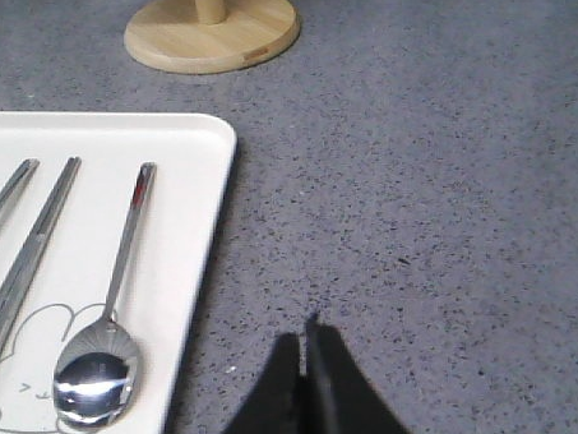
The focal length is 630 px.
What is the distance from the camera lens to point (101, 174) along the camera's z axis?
0.40 meters

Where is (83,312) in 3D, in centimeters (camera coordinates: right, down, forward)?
(-10.3, 4.8, 32.0)

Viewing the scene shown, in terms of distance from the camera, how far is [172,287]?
328 mm

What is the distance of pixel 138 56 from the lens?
1.679ft

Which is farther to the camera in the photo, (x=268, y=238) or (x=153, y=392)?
(x=268, y=238)

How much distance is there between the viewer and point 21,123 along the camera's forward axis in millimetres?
440

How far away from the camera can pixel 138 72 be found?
0.50 metres

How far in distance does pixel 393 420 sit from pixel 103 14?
0.58m

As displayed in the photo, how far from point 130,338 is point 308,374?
212mm

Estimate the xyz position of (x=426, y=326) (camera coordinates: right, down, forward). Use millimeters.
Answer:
(66, 52, 302)

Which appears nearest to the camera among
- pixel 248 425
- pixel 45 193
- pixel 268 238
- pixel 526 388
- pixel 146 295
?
pixel 248 425

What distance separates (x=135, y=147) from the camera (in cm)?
42.2

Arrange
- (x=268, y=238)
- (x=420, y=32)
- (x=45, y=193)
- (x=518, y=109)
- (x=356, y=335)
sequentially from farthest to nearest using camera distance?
1. (x=420, y=32)
2. (x=518, y=109)
3. (x=45, y=193)
4. (x=268, y=238)
5. (x=356, y=335)

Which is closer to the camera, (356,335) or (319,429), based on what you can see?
(319,429)

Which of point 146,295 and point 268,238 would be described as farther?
point 268,238

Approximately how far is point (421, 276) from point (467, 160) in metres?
0.11

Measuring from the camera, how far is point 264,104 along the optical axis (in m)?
0.46

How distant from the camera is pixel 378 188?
381 mm

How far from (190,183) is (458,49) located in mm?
257

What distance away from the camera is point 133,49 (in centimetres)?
51.6

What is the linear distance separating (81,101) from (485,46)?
0.32 meters

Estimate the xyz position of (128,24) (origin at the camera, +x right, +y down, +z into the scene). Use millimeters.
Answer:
(-139, -166, 544)

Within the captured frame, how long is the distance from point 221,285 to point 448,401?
12.6cm
